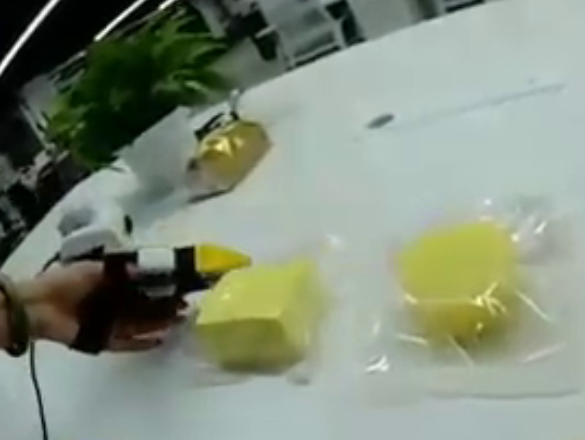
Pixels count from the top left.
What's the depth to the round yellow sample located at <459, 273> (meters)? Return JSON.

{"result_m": 0.268}

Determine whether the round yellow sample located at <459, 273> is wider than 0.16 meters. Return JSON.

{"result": false}

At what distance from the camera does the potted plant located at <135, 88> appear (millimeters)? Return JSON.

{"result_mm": 703}

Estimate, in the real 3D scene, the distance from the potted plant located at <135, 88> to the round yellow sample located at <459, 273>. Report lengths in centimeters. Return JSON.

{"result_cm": 70.0}

